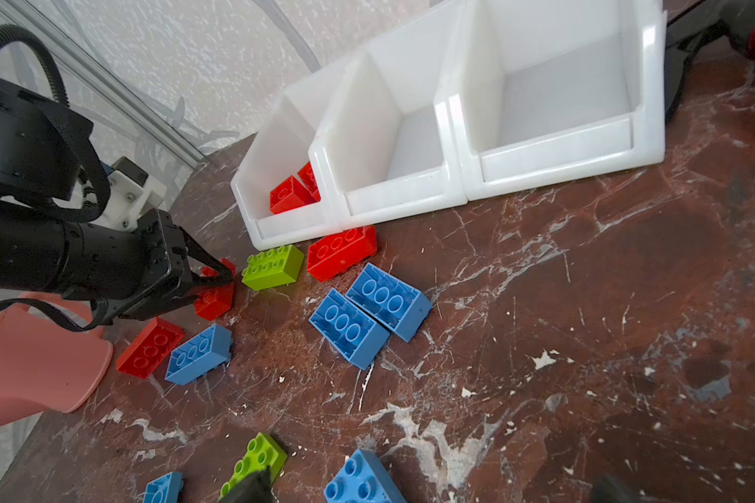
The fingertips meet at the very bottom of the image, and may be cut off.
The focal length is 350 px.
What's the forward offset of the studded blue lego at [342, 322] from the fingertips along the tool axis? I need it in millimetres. 172 mm.
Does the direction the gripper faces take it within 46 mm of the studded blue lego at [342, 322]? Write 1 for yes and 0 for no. 0
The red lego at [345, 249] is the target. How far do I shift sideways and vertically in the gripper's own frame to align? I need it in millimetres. 65 mm left, 21 mm down.
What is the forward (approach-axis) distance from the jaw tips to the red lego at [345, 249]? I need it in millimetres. 227 mm.
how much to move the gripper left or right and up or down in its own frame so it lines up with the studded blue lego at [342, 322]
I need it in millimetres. 61 mm left, 57 mm down.
